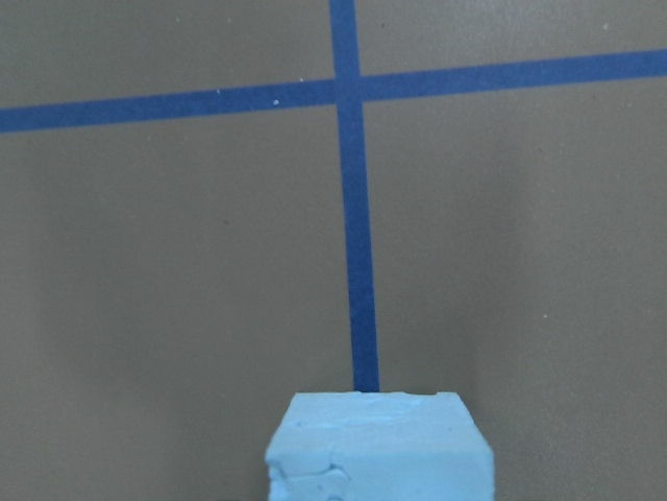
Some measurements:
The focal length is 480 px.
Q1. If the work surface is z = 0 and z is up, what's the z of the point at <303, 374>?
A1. 0.0 cm

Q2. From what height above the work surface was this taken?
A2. 18.8 cm

